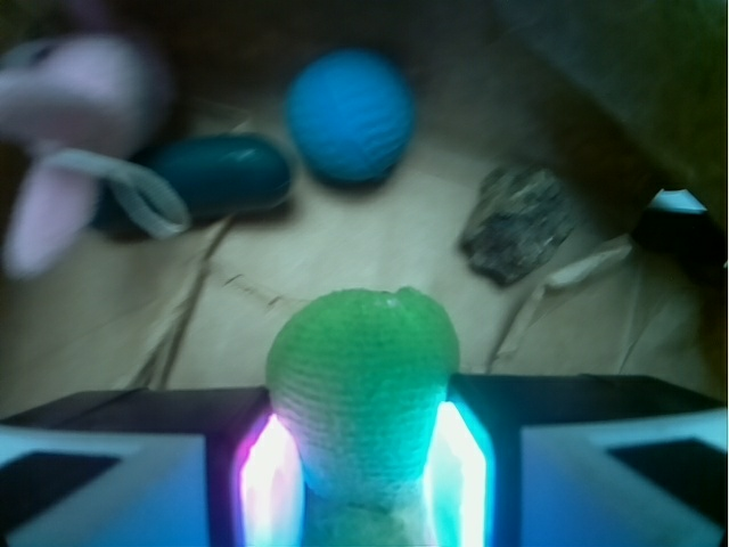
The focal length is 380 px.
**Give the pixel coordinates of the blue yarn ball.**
(x=347, y=115)

